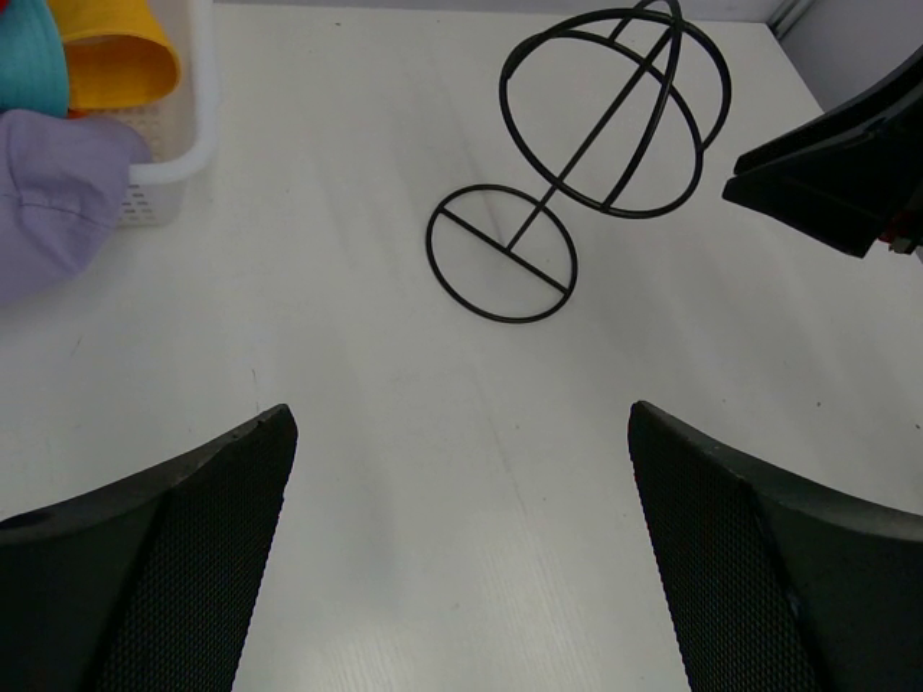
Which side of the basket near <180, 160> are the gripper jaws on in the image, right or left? Right.
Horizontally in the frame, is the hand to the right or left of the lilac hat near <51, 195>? Right.
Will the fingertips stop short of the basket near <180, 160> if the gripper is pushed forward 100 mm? Yep.
